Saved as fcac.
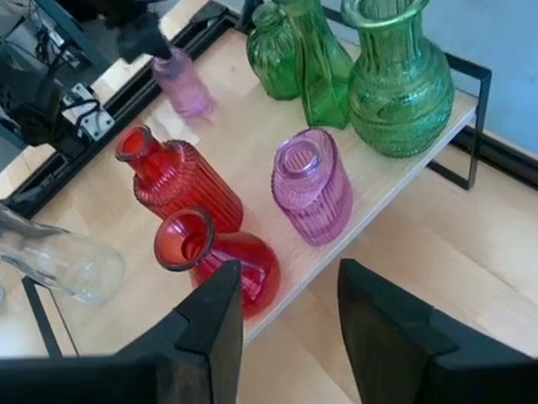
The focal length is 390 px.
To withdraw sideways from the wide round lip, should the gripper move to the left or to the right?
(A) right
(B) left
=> B
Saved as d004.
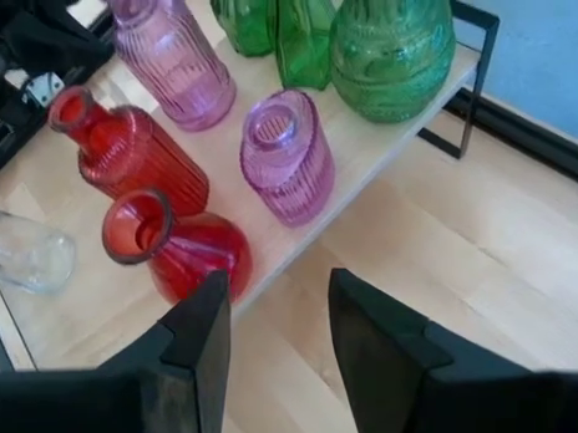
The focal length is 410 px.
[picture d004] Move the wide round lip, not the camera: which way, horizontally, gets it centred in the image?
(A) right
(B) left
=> A
